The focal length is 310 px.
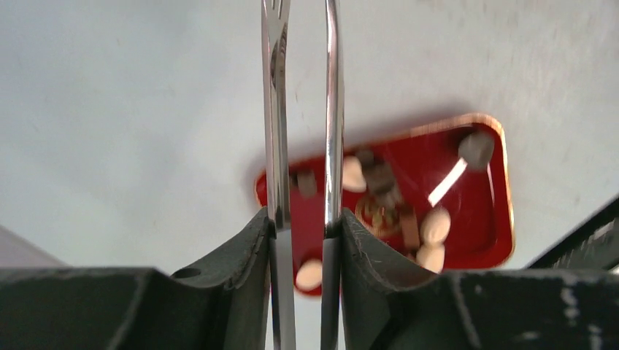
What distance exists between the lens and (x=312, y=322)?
40.4 centimetres

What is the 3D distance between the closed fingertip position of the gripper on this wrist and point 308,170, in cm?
17.3

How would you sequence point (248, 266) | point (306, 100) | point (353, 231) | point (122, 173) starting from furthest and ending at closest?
point (122, 173)
point (306, 100)
point (353, 231)
point (248, 266)

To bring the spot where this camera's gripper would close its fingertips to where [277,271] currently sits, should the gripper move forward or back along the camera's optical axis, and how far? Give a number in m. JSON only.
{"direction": "back", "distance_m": 0.030}

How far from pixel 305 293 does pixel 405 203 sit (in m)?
0.156

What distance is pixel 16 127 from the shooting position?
35.4 cm

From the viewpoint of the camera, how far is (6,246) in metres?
0.427

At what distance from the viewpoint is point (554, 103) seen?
0.279m

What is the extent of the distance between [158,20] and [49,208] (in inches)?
11.05

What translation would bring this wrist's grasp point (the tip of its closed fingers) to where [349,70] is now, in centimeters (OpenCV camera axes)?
(3.7, -11.5, 14.0)

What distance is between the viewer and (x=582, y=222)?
0.315 meters

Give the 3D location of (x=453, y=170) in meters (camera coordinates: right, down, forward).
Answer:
(0.140, -0.005, 0.308)

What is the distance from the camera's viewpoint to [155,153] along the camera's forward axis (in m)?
0.344

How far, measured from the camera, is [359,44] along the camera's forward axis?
0.920 ft

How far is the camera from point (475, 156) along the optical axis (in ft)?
0.918

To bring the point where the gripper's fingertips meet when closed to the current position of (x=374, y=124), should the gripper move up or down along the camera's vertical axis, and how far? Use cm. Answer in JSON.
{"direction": "up", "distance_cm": 6.8}

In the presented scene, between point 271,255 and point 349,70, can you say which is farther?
point 349,70

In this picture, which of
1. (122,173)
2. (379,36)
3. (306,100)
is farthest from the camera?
(122,173)

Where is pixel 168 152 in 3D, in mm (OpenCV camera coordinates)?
(-157, -26, 341)

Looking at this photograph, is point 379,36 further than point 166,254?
No

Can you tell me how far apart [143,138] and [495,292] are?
371 mm

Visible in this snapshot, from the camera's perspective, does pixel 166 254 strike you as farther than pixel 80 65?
Yes

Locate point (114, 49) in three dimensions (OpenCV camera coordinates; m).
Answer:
(-0.195, -0.125, 0.308)

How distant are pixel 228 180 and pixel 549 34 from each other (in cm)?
32.7

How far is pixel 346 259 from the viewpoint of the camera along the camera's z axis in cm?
10.1

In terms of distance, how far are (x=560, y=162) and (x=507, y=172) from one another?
1.98 inches
